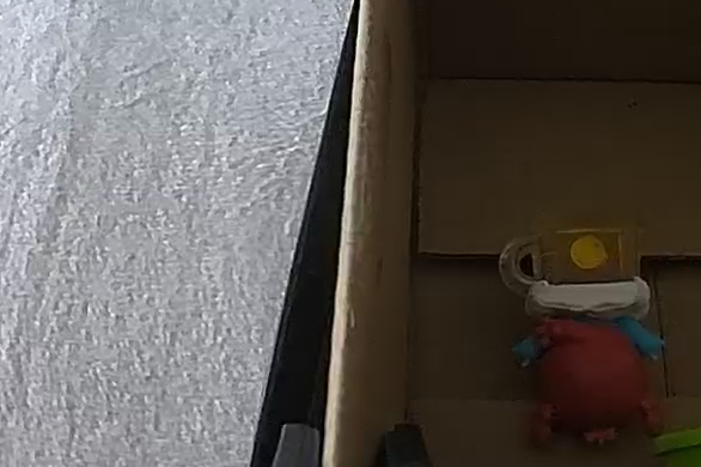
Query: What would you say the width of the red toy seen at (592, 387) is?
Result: 2.3 cm
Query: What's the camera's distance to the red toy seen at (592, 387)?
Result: 17.6 cm
